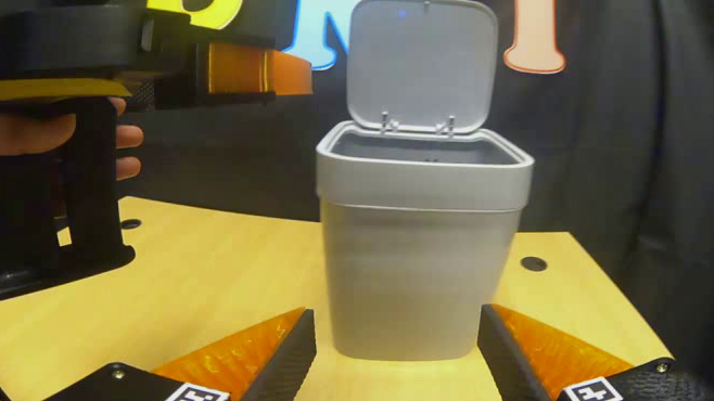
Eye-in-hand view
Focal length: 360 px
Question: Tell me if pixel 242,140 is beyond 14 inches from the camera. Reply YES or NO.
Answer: YES.

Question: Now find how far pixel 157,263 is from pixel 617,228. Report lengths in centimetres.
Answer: 102.6 centimetres.

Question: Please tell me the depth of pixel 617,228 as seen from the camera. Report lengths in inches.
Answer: 27.6 inches.

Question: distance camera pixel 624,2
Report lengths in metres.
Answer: 0.505 metres.

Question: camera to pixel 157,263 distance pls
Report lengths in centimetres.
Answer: 52.7 centimetres.

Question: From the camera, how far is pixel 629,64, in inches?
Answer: 22.2 inches.

